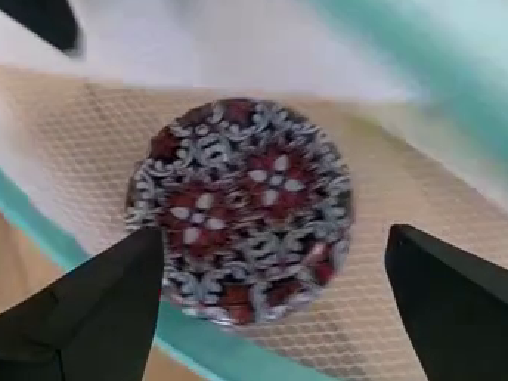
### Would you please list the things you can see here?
Patterned round object, mesh material with teal edging, dark gripper fingers.

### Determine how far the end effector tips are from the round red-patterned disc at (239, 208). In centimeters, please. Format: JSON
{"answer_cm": 2.0}

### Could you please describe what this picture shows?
A round, ornately patterned object lies on a pale mesh-like material with teal edging, with dark gripper fingers reaching in from the edges of the view.

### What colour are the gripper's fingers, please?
The gripper's fingers are black.

